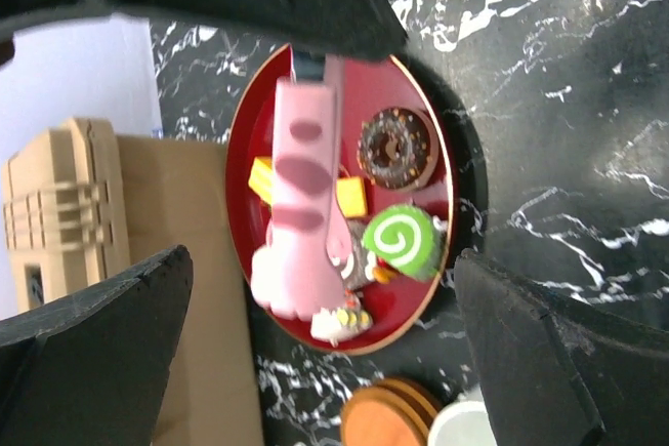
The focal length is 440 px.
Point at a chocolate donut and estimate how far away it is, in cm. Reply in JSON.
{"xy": [399, 144], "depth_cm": 34.9}
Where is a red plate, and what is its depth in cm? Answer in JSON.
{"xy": [380, 87], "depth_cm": 38.8}
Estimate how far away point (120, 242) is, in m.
0.42
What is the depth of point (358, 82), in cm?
40.5
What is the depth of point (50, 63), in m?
0.61
